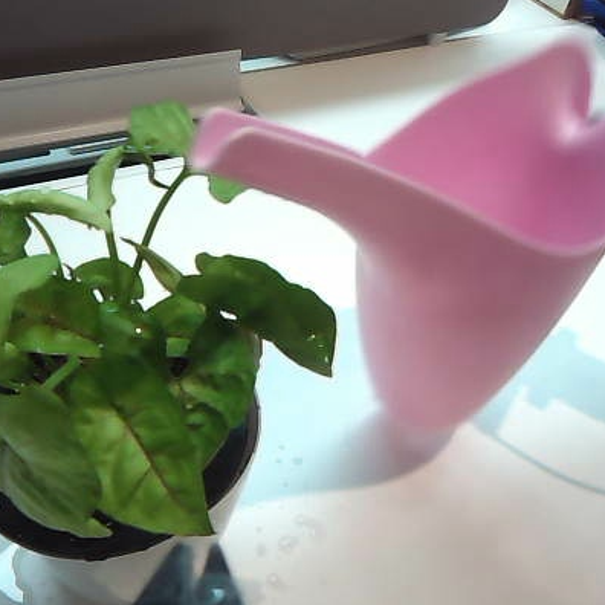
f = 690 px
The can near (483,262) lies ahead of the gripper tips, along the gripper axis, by 0.22 metres.
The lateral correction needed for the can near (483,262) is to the right.
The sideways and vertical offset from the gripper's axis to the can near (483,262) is 0.11 metres to the right and 0.06 metres down.
